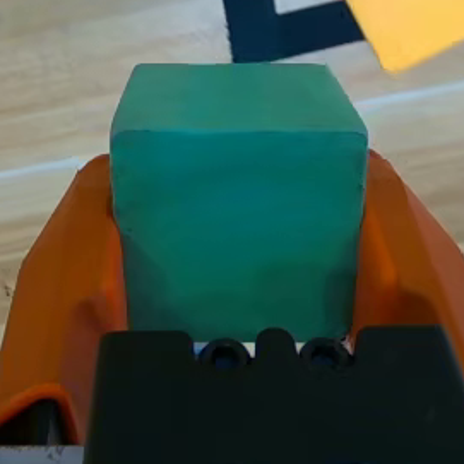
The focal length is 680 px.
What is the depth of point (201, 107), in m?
0.114
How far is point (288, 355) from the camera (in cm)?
7.8
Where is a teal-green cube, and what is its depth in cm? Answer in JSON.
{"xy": [240, 158], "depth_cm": 10.6}
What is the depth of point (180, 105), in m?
0.114
